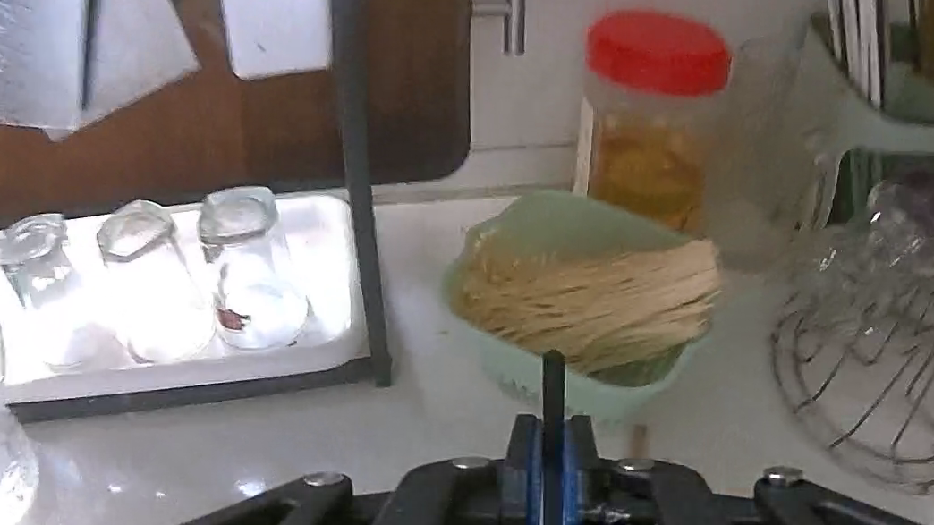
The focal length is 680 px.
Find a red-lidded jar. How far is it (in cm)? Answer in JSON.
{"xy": [656, 71], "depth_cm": 38.2}
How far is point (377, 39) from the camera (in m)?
0.340
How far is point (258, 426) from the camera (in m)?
0.358
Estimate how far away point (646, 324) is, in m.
0.357
